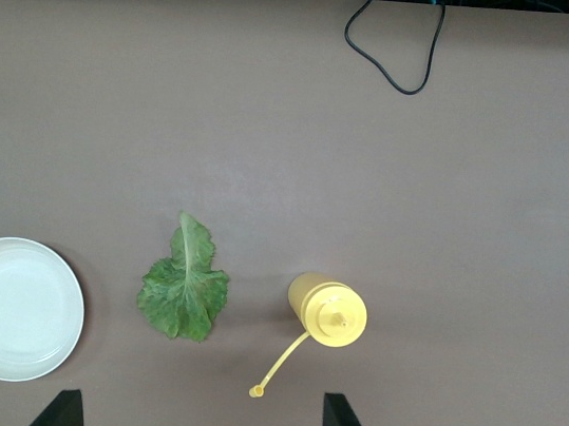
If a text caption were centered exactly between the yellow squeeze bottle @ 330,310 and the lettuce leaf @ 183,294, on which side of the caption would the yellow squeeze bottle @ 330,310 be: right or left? right
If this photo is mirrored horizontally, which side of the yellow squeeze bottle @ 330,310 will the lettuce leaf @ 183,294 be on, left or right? right
